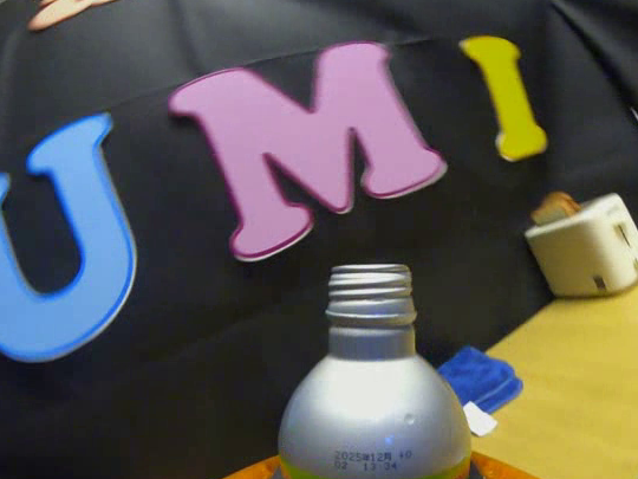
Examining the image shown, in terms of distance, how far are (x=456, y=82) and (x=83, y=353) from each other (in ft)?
2.517

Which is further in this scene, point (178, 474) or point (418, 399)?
point (178, 474)

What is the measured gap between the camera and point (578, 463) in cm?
21.1

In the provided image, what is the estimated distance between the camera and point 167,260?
46.0cm

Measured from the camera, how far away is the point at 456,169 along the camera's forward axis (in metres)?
0.576

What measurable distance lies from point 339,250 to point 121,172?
328 mm

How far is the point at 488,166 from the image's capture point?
1.942 ft

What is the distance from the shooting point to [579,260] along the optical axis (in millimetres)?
535

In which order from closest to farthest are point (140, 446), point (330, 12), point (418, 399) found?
point (418, 399) < point (140, 446) < point (330, 12)

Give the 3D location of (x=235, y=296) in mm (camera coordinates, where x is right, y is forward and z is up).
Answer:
(-109, 475, -81)

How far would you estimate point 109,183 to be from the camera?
0.449 metres

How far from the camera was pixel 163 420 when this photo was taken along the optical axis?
43.3cm

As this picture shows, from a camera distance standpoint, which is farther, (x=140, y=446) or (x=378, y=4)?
(x=378, y=4)

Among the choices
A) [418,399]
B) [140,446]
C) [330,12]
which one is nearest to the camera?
[418,399]

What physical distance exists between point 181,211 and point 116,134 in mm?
169

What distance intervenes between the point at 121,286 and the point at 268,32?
18.95 inches

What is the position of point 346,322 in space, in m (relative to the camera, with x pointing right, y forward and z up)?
(0.007, 0.098, -0.025)

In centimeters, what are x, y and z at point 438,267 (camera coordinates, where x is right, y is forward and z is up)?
(18.2, 55.1, -4.7)

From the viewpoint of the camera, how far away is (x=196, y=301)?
463 mm

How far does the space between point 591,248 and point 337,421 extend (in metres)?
0.607

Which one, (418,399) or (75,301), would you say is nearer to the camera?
(418,399)

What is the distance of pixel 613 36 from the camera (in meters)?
0.494

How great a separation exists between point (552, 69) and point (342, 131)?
498 mm
